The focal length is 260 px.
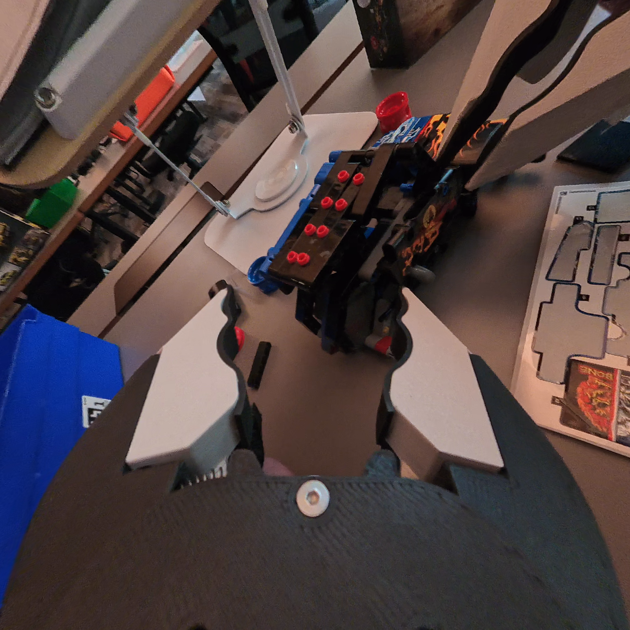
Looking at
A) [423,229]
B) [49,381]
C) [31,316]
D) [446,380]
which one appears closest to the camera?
[446,380]

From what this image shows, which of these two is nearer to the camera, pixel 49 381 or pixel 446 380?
pixel 446 380

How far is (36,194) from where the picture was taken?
1466mm

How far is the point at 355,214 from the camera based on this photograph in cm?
12.3

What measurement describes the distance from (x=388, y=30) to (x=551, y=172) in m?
0.245

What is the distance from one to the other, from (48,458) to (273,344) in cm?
18.4

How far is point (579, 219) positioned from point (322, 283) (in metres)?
0.154

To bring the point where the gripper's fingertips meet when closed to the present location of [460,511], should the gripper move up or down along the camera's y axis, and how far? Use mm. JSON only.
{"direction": "down", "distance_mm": 51}

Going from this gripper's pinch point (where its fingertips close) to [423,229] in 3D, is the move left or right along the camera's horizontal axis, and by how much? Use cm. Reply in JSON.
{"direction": "right", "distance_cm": 5.8}

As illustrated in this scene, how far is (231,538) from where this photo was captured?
4.4cm

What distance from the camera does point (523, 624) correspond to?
0.119 feet

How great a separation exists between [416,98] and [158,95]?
5.127 feet

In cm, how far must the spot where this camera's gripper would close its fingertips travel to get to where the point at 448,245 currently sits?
10.2

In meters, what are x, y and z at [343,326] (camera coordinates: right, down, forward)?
(0.016, 0.006, 0.147)

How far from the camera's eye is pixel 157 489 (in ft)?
0.177

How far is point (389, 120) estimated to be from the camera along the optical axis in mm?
251

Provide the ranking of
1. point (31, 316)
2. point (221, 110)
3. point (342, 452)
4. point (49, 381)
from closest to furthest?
point (342, 452) < point (49, 381) < point (31, 316) < point (221, 110)

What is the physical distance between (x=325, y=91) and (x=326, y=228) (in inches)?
14.67

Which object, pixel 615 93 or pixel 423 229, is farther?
pixel 423 229

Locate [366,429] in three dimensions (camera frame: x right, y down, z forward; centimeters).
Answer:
(3.1, 7.0, 16.2)

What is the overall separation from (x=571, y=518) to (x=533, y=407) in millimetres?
96

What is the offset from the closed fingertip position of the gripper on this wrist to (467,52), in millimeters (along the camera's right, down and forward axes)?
(147, -239, 104)

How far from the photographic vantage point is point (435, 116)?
0.528 feet

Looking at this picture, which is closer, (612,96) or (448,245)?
(612,96)

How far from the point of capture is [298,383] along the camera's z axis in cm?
20.0

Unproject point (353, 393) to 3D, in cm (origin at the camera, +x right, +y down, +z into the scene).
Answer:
(2.5, 5.2, 17.5)

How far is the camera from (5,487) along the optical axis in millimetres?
165
